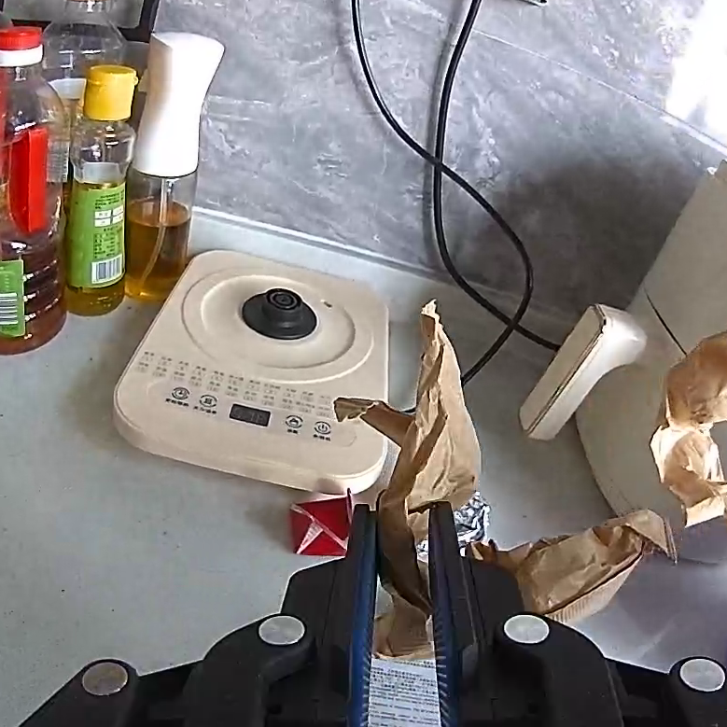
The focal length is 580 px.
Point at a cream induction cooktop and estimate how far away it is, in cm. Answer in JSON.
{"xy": [234, 383], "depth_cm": 35.1}
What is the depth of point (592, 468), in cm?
42.0
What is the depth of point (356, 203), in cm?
46.5
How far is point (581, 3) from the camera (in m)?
0.355
